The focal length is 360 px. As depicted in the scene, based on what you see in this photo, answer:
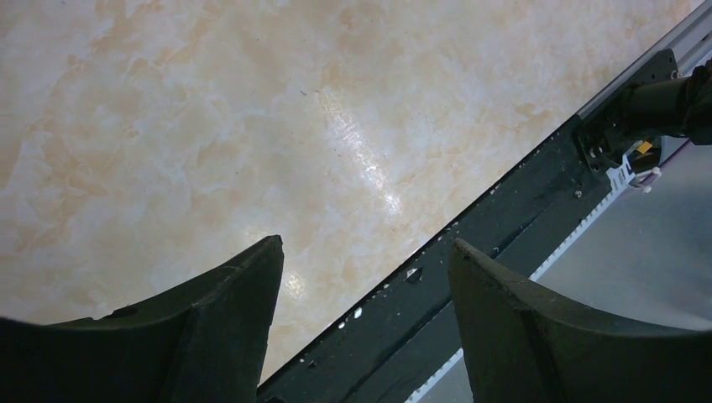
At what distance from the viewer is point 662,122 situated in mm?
389

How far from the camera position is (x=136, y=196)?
25.0 centimetres

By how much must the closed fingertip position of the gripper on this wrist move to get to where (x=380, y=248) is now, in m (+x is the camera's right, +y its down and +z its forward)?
(0.017, 0.023, 0.185)

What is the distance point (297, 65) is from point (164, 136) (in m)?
0.11

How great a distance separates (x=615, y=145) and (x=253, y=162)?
411 millimetres

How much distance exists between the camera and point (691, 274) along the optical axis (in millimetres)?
561

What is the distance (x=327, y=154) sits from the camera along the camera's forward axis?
0.992ft

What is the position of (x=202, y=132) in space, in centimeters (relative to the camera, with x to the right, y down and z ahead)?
(-11.5, -5.0, 26.2)

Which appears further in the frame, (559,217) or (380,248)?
(559,217)

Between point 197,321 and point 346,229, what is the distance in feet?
0.80

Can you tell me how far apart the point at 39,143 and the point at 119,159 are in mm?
43

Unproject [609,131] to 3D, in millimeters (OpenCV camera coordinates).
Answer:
(287, -82, 417)

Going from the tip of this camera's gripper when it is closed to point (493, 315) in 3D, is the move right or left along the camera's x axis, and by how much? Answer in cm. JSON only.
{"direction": "right", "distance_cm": 3.5}

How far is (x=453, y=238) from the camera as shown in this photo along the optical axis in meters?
0.36

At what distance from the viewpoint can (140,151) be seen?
24.8 centimetres

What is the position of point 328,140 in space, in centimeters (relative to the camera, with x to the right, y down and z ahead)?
(-2.8, -5.1, 30.1)

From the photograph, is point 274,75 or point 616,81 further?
point 616,81

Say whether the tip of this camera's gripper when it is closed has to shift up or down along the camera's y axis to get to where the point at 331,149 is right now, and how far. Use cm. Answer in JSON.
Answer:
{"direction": "up", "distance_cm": 6.3}

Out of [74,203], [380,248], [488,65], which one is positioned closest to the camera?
[74,203]

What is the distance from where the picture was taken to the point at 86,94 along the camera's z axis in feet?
0.76

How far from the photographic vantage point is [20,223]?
0.23 metres

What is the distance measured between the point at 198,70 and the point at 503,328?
258mm

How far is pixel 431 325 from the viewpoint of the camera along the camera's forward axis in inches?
14.27

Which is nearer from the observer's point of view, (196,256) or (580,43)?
(196,256)

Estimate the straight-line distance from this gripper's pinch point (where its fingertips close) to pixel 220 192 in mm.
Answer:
165

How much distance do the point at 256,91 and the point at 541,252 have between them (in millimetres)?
345

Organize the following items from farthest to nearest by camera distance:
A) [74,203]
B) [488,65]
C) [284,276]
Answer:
[488,65] > [284,276] > [74,203]
